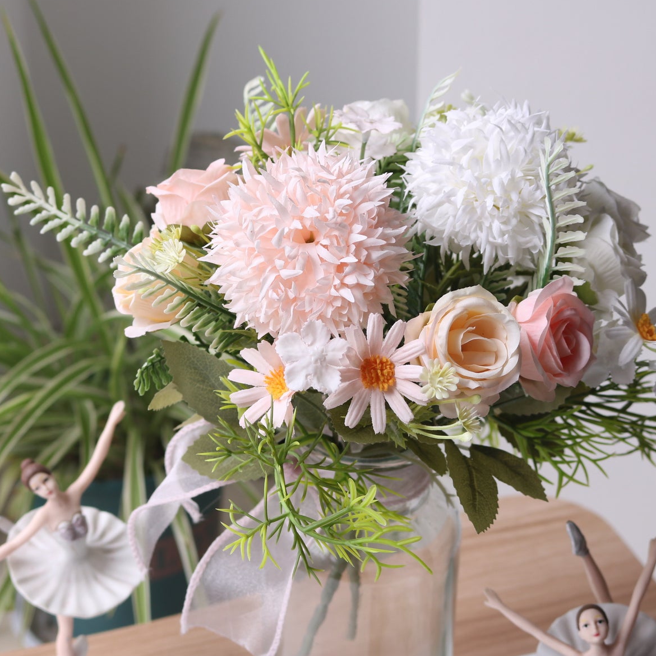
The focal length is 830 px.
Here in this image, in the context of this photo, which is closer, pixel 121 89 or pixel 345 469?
pixel 345 469

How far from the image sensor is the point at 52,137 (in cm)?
222

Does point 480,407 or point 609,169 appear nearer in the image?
point 480,407

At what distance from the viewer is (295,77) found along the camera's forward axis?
205 cm

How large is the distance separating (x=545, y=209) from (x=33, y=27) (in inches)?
80.2

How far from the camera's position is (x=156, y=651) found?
74 cm

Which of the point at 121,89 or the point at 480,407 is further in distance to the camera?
the point at 121,89

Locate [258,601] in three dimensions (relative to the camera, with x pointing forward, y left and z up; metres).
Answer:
(0.59, 0.05, -0.20)

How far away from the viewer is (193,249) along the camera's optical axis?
18.7 inches

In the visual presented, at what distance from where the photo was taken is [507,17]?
120 centimetres

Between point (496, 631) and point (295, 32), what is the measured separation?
1.58 meters

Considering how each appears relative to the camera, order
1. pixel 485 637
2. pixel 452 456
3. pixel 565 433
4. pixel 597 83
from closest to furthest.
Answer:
pixel 452 456, pixel 565 433, pixel 485 637, pixel 597 83

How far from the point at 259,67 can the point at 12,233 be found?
2.40ft

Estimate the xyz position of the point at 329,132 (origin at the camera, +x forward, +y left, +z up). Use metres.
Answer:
(0.53, 0.00, 0.12)

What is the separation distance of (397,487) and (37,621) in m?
1.14

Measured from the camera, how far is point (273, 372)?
0.42 m

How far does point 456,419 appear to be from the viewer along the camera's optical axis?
46cm

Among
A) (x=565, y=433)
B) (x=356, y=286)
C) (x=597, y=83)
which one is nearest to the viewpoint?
(x=356, y=286)

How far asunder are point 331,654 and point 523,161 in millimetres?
372

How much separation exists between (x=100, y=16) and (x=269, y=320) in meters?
1.92

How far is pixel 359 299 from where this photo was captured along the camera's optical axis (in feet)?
1.33

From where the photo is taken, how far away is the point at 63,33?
6.94ft

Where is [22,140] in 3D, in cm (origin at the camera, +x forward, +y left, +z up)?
(216, 78, 48)
